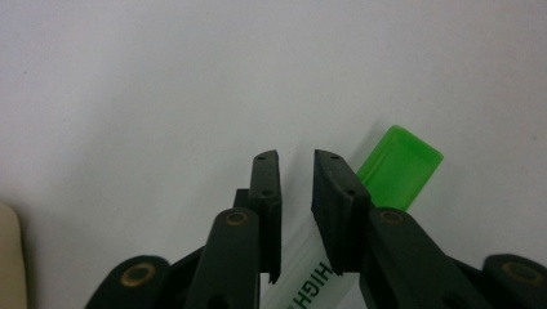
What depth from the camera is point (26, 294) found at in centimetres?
12.9

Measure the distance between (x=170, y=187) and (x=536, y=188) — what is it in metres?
0.161

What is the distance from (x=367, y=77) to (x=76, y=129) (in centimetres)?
14.9

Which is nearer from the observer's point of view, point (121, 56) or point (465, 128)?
point (465, 128)

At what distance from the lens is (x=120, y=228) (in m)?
0.136

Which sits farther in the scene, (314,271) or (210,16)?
(210,16)

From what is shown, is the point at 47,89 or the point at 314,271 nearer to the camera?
the point at 314,271

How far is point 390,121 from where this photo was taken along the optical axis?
12.7cm

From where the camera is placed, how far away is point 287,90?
13.4 cm

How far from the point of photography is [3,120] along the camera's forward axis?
15.1 centimetres

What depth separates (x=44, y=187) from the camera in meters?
0.143

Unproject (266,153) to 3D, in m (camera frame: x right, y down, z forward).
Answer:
(-0.003, 0.000, 0.100)

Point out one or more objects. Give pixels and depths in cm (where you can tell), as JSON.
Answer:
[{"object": "cap", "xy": [400, 166], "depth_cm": 11.3}, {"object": "pale barrel", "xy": [303, 271]}]

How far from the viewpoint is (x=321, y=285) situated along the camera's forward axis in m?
0.106

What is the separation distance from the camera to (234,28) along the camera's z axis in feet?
0.465

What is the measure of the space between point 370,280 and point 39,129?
174mm

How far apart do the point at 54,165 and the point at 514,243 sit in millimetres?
218

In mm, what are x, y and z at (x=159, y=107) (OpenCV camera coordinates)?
(-58, -24, 141)
